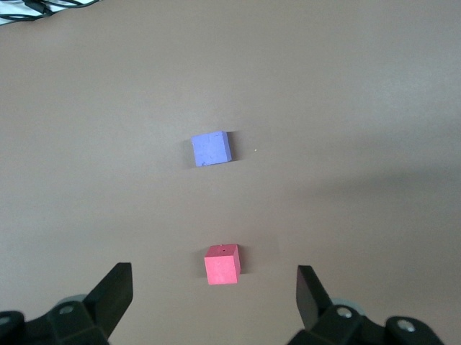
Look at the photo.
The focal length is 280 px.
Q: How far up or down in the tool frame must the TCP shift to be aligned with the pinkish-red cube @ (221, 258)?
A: down by 5.4 inches
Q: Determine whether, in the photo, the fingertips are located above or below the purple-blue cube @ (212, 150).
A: below
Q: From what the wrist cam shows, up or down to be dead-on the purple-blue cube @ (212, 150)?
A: up
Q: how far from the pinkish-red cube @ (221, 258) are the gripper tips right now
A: 15.9 inches
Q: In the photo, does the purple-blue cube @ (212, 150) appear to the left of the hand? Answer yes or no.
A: yes
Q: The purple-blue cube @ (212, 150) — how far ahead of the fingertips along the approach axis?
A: 14.6 inches
